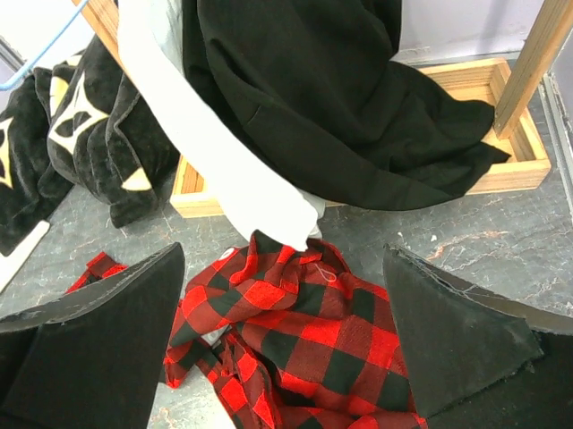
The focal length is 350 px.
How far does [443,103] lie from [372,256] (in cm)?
28.4

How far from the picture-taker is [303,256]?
43.1 cm

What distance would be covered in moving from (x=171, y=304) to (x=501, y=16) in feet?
2.50

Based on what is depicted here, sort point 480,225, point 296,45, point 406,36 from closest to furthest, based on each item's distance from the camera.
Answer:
point 296,45
point 480,225
point 406,36

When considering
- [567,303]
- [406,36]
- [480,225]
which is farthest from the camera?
[406,36]

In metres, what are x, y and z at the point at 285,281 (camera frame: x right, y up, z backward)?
(-0.001, -0.077, -0.411)

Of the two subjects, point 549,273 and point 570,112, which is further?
point 570,112

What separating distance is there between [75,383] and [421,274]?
95 mm

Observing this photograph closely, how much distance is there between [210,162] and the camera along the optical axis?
0.985 ft

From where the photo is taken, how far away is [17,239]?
0.64 m

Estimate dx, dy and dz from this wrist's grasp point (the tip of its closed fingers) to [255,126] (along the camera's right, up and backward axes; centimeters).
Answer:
(-2.2, 8.6, -12.3)

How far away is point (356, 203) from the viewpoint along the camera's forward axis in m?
0.40

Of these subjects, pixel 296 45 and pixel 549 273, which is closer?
pixel 296 45

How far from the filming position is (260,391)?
1.122ft

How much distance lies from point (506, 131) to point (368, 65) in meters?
0.25

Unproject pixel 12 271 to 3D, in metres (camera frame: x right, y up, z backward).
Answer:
(-0.502, -0.102, -0.633)

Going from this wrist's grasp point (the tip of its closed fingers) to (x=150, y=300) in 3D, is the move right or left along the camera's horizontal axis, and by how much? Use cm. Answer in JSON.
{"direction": "left", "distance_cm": 4.2}

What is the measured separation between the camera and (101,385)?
3.26 inches

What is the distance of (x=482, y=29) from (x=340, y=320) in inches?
24.23

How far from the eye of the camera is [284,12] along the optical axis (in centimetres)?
28.8

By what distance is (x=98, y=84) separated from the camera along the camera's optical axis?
0.57m

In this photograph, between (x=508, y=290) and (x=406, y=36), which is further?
(x=406, y=36)

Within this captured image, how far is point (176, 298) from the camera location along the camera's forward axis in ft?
0.46

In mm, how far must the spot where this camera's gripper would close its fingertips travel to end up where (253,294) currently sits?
266

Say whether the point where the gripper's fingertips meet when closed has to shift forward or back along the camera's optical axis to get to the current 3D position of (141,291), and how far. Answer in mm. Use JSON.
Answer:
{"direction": "back", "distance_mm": 44}

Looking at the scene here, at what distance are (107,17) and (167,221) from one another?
32.8 centimetres

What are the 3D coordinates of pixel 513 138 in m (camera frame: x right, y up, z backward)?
(0.351, 0.120, -0.535)
